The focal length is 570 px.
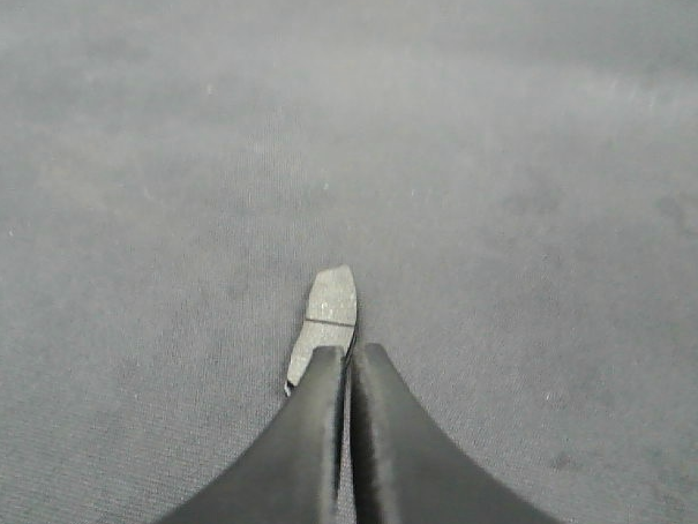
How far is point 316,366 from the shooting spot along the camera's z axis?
0.367 ft

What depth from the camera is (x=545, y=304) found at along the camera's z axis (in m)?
0.395

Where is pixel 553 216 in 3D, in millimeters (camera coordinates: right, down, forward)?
(161, -36, 451)

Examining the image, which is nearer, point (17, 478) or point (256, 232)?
point (17, 478)

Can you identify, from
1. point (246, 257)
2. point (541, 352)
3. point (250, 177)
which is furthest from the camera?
point (250, 177)

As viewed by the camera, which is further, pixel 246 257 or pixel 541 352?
pixel 246 257

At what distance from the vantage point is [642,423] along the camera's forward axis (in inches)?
13.37

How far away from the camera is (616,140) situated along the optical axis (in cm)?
51.8

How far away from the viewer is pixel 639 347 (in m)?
0.373

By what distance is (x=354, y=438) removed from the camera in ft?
0.360

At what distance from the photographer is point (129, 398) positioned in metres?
0.345

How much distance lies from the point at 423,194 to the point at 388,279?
9.6 centimetres

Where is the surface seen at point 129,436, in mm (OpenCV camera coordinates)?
(-125, 100, 330)

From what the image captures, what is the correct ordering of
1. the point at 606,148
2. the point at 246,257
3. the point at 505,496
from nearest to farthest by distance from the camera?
the point at 505,496, the point at 246,257, the point at 606,148

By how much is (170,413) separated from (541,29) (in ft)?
1.907

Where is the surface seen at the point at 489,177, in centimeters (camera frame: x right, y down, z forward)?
(11.9, -7.2, 48.1)

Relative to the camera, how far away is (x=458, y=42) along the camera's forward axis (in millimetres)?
635

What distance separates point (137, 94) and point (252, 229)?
8.79 inches

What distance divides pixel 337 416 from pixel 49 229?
410 millimetres

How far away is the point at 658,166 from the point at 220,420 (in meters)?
0.415

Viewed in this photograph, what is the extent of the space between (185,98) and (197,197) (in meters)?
0.145

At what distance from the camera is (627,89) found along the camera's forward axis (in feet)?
1.888
